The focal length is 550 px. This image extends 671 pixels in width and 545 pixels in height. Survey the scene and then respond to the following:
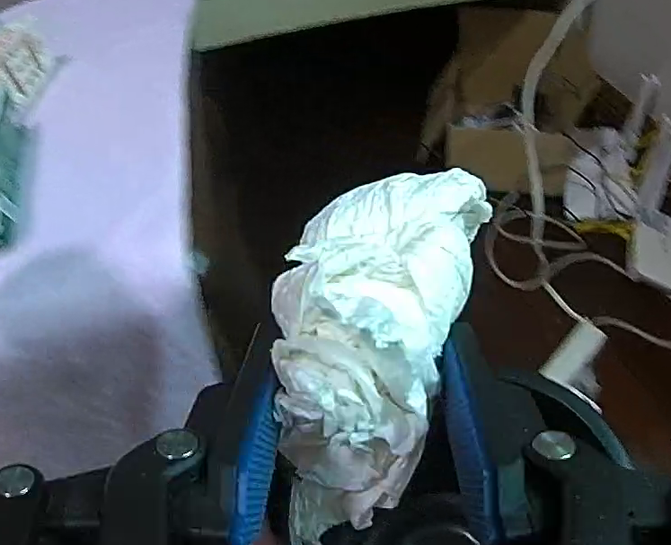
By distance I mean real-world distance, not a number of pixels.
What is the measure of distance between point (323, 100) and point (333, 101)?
0.023 metres

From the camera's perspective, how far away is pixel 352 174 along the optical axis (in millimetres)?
960

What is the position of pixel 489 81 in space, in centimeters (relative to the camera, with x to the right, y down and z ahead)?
(29.7, -36.5, 99.1)

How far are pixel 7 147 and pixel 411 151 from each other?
79.2 centimetres

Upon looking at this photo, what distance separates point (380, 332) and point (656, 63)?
971 millimetres

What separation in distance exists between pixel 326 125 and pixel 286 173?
164mm

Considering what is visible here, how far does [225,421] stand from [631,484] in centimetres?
6.7

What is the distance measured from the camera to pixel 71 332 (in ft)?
0.787

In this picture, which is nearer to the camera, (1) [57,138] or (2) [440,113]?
(1) [57,138]

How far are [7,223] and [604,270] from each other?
2.493 ft

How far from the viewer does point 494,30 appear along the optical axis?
940mm

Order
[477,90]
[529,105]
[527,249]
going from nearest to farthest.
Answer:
[529,105] < [527,249] < [477,90]

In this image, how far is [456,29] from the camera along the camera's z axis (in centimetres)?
98.1

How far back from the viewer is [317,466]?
0.108m

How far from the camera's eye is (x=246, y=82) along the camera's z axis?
1206 mm

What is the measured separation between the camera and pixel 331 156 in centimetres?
99.4

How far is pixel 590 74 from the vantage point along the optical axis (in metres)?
0.765

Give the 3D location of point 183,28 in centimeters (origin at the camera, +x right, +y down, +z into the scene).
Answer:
(-13.2, -20.3, 42.3)

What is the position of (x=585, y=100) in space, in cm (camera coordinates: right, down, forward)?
(38.9, -26.0, 76.5)

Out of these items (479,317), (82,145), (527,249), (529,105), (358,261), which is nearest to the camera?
(358,261)

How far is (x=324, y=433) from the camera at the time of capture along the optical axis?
0.104 m

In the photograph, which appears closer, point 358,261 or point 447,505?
point 358,261

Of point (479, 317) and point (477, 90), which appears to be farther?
point (477, 90)
